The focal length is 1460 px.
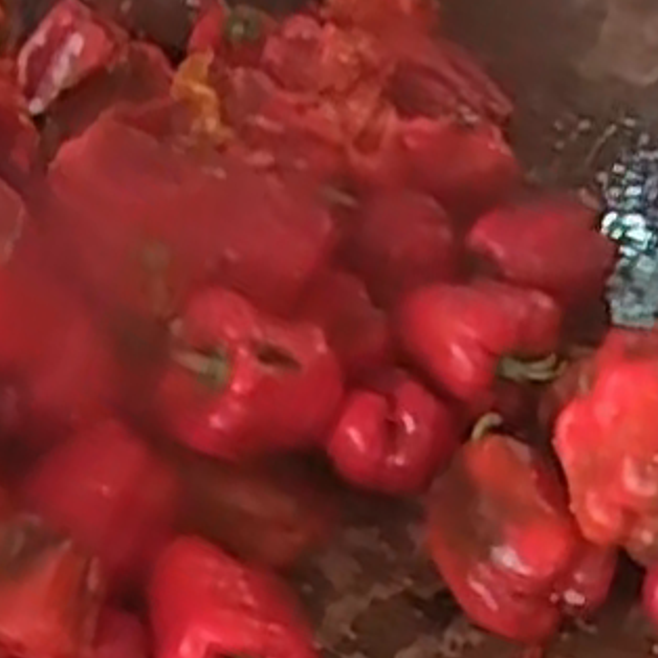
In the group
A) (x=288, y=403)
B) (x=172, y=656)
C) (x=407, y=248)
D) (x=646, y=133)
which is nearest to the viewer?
(x=172, y=656)

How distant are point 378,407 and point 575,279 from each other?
22.7 centimetres

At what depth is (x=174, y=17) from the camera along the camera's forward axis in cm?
119.5

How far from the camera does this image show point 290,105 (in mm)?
1016

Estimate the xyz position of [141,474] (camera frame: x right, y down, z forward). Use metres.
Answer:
(-0.111, 0.086, 0.862)

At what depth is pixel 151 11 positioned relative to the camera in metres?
1.203

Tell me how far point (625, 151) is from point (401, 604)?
475mm

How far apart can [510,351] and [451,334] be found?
0.046 metres

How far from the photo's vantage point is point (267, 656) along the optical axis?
0.793 m

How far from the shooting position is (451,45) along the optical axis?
121.2cm

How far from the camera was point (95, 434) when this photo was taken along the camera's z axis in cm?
86.6

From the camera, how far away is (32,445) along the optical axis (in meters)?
0.854

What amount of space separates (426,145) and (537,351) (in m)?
0.160

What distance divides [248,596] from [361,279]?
0.265 m

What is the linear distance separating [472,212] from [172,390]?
0.880ft

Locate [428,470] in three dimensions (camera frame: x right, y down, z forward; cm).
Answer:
(6.4, 9.1, 93.8)

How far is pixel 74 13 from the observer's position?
1019mm

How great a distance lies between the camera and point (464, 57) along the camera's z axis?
1216 millimetres

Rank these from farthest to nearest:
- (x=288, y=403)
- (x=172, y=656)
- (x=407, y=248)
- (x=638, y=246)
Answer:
1. (x=638, y=246)
2. (x=407, y=248)
3. (x=288, y=403)
4. (x=172, y=656)

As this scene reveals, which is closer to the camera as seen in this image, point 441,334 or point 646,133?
point 441,334

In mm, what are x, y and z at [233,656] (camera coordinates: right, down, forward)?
(-52, 179, 789)

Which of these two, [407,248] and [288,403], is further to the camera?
[407,248]
